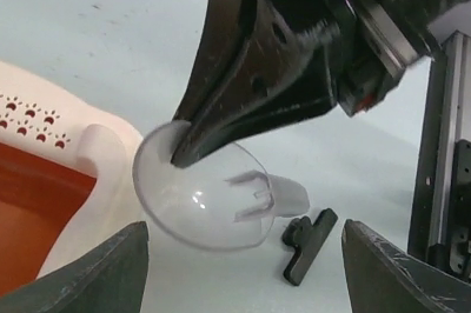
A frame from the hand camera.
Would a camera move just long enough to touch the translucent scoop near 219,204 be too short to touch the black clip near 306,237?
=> yes
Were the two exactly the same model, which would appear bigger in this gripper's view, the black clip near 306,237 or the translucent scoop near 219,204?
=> the translucent scoop
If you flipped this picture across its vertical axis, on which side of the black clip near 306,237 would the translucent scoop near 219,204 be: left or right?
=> right
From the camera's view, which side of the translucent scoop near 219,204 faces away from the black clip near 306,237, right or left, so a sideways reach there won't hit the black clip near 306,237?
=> left
